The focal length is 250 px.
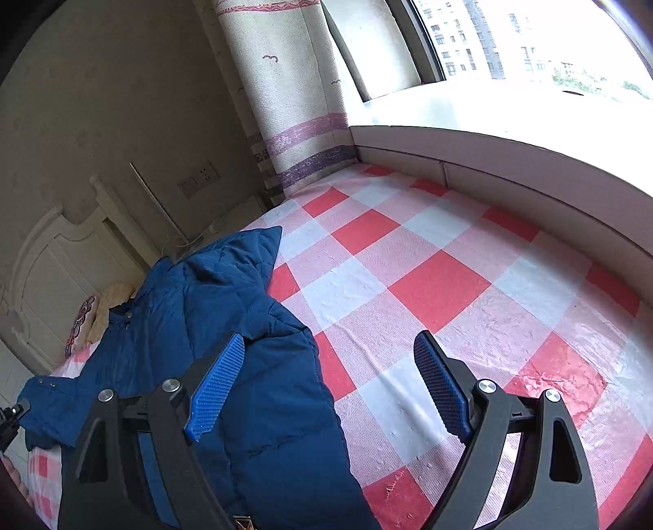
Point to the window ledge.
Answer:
(510, 163)

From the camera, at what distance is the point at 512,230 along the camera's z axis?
0.169 m

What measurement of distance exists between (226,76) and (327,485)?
2.918ft

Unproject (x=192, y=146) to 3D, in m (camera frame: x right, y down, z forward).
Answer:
(-0.568, -0.514, 0.847)

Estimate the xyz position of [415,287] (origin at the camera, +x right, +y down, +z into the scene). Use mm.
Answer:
(65, 13, 178)

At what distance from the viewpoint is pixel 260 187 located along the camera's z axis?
1057 mm

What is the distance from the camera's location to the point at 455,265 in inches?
6.91

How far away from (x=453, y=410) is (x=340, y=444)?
6.8 centimetres

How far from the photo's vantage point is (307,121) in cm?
34.2

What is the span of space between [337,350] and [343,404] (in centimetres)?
4.1

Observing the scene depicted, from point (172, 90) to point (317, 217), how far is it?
0.978 metres

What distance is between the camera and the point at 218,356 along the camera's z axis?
8.9cm

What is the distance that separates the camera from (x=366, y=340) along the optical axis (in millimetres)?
164

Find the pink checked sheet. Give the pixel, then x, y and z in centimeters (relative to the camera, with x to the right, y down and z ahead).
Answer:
(429, 285), at (7.3, 1.1, 17.3)

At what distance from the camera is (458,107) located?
0.810 ft

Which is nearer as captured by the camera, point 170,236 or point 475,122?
point 475,122

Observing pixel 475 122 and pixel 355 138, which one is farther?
pixel 355 138

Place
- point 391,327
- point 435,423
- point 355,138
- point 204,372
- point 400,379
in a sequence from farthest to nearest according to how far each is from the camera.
point 355,138, point 391,327, point 400,379, point 435,423, point 204,372

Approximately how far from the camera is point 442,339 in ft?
0.460
